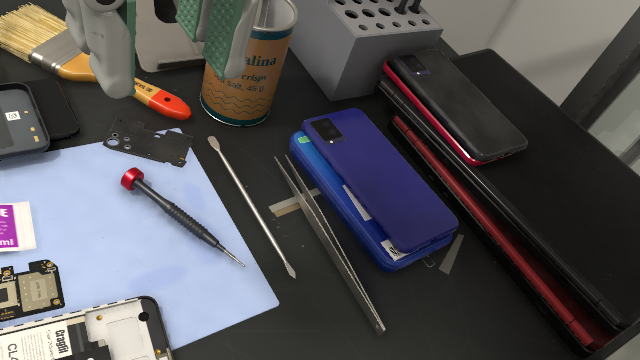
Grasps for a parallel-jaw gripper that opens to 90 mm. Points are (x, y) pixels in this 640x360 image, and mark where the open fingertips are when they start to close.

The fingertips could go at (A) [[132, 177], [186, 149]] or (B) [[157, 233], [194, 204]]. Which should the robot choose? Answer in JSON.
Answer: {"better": "B", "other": "finger_hits_object"}

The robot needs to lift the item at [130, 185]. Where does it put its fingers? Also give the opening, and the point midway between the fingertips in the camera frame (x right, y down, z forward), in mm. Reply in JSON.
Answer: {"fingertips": [[170, 236], [195, 211]], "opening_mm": 32, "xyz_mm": [-105, 34, 420]}

